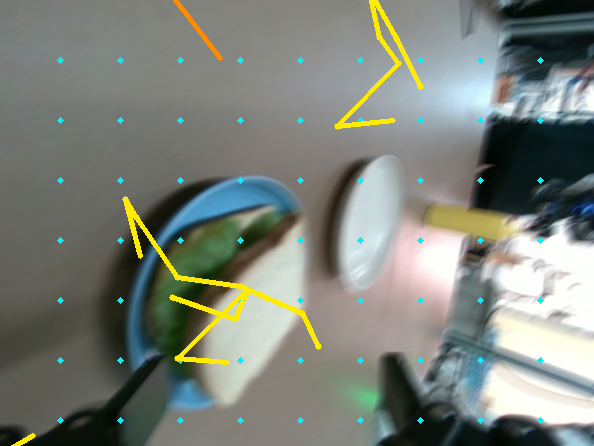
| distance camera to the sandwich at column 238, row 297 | 0.260m |
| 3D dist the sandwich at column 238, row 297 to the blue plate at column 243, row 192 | 0.098m |
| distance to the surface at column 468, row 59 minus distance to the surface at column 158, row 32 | 0.671m |
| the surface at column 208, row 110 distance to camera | 0.279m |
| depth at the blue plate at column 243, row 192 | 0.315m |
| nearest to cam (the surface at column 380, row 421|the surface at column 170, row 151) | the surface at column 170, row 151 |
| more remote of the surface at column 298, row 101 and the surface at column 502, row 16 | the surface at column 502, row 16 |
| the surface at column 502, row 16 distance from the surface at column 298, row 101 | 1.167m |
